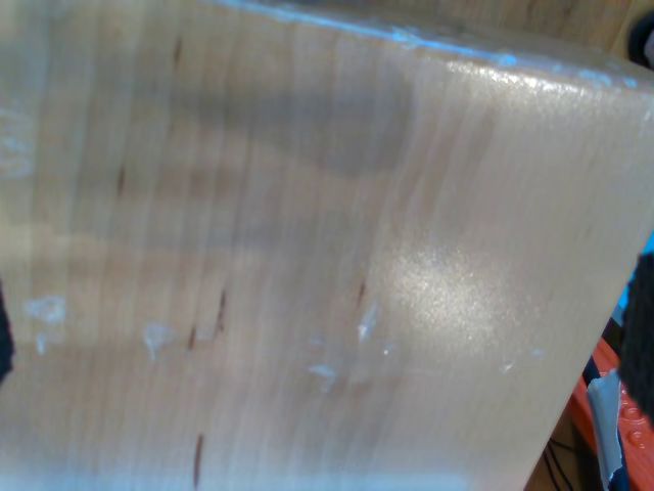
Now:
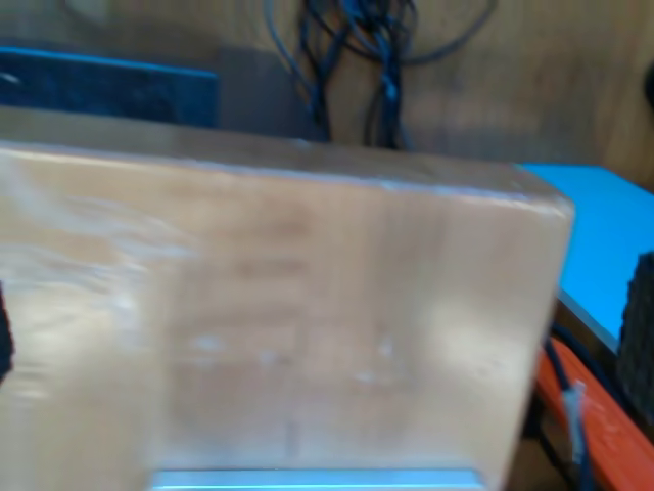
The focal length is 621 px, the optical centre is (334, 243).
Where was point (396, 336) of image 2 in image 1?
[382, 306]
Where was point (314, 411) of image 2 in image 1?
[239, 418]
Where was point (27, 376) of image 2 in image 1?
out of view
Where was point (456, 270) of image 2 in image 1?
[492, 204]
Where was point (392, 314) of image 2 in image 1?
[379, 271]
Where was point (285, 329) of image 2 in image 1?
[194, 289]
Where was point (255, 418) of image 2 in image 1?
[142, 427]
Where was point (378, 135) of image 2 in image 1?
hidden
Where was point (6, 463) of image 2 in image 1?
out of view
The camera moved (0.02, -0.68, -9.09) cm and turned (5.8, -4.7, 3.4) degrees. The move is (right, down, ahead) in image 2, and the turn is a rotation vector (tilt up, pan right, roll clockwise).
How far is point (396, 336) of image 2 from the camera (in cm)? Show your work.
Same point in image 1: (382, 306)
Lens distortion: small
Without the rotation = (382, 306) rotated by (-5.8, 4.7, -3.4) degrees = (441, 367)
Shift in x = 441 - 396 = 45 px
Pixels from centre = 441 - 334 = 107 px
Depth = (focal length * move right - pixels from centre * move ahead) / shift = (621 * 0.02 - 107 * (-9.09)) / 45 = (12.42 - (-972.63)) / 45 = 985.05 / 45 = 21.9 cm
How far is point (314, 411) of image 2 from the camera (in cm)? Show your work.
Same point in image 1: (239, 418)
Lens distortion: small
Without the rotation = (239, 418) rotated by (-5.8, 4.7, -3.4) degrees = (301, 490)
Shift in y = 490 - 411 = 79 px
Pixels from centre = 490 - 243 = 247 px
Depth = (focal length * move down - pixels from centre * move ahead) / shift = (621 * (-0.68) - 247 * (-9.09)) / 79 = (-422.28 - (-2245.23)) / 79 = 1822.95 / 79 = 23.1 cm
